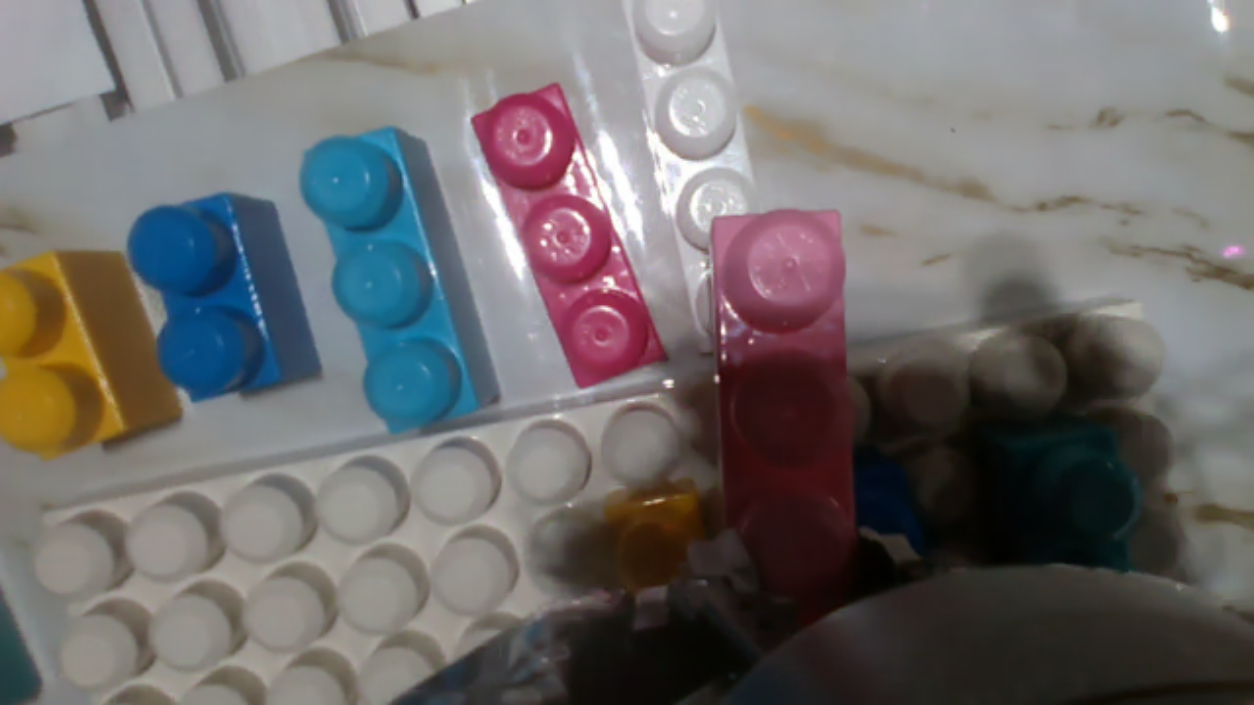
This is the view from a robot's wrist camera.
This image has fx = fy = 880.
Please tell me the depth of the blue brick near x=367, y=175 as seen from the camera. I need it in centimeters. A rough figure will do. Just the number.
26
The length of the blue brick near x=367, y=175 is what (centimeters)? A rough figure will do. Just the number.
9
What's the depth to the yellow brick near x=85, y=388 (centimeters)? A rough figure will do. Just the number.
28
